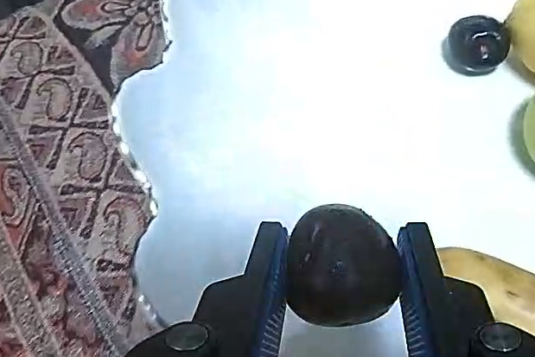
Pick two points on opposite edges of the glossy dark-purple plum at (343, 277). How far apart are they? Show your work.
Physical size: about 2.7 cm
Endpoints: (343, 205), (343, 327)
Apparent size = 327 - 205 = 122 px
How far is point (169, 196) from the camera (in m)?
0.163
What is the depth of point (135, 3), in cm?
27.7
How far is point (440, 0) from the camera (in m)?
0.266
